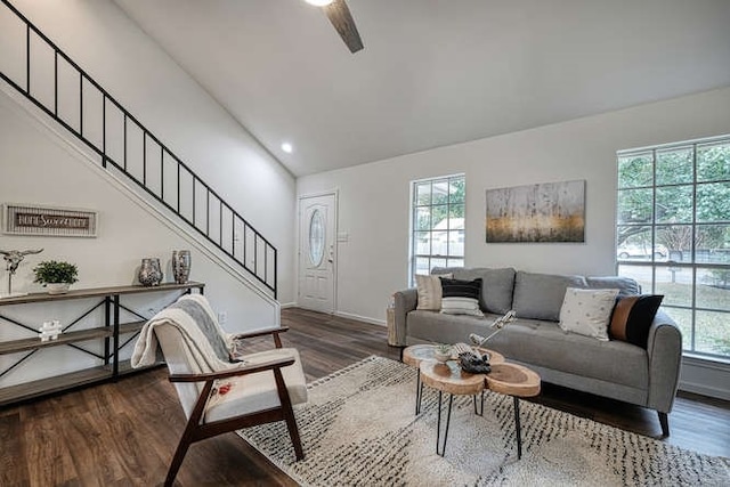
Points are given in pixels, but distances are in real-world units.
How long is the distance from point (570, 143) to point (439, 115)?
1445 millimetres

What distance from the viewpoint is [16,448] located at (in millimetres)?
1930

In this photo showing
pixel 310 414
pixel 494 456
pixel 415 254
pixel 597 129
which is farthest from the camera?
pixel 415 254

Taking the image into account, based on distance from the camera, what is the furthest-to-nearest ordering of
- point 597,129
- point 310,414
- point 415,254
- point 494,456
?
1. point 415,254
2. point 597,129
3. point 310,414
4. point 494,456

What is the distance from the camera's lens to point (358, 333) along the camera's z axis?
4422mm

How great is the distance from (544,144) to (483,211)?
0.98m

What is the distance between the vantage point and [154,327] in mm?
1652

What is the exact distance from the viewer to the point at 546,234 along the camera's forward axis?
11.5 feet

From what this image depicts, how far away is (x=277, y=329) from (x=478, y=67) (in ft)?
10.1

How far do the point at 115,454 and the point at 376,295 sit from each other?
3.52 m

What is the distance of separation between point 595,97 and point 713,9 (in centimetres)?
88

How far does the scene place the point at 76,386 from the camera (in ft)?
8.89

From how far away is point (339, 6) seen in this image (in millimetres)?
1917

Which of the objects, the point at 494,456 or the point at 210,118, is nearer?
the point at 494,456

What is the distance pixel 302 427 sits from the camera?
2.15m

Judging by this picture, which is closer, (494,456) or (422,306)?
(494,456)

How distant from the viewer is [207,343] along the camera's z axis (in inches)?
72.6

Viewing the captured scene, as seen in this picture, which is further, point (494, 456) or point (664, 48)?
point (664, 48)

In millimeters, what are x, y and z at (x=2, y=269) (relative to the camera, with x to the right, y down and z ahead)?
(-3019, 219, 2654)

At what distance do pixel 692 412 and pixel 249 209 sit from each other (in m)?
5.78

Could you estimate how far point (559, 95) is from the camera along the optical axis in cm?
314

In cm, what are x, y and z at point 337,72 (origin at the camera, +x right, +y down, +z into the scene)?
(-33, -202, 377)

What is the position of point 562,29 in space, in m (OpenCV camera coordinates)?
(1.62, -1.75, 2.60)
